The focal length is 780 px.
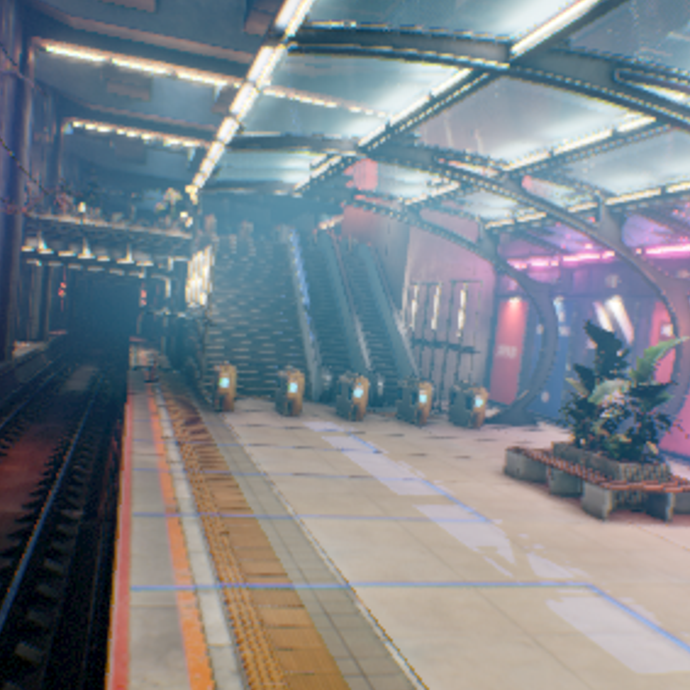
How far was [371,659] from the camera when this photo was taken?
695cm

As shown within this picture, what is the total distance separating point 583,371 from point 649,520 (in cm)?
350

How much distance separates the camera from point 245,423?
2095 centimetres

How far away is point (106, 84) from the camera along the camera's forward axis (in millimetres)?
43822

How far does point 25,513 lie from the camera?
14696 mm

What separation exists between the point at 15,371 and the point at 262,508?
24.4 metres

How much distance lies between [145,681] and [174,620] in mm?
1267

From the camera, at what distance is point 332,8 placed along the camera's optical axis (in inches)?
1246

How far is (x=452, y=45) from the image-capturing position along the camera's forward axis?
35.0ft

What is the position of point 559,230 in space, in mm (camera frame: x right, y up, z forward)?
(10765, 5606, 38562)

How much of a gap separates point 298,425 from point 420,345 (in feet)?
36.2

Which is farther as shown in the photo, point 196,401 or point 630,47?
point 630,47

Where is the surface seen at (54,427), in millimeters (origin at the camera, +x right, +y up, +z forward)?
(-8910, -2639, 24621)

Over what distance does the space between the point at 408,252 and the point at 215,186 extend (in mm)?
11654

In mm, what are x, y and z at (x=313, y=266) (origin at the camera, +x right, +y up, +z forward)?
(-1357, 3511, 36457)

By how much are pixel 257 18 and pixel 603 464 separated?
2265 centimetres

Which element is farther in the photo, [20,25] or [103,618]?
[20,25]

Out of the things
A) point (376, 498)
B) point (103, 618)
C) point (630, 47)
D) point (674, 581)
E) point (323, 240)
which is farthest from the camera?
point (323, 240)

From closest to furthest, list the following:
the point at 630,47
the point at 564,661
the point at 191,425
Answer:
the point at 564,661 < the point at 191,425 < the point at 630,47

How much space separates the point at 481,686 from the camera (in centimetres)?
653

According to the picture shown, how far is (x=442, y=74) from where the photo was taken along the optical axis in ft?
110

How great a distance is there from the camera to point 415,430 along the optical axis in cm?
2300
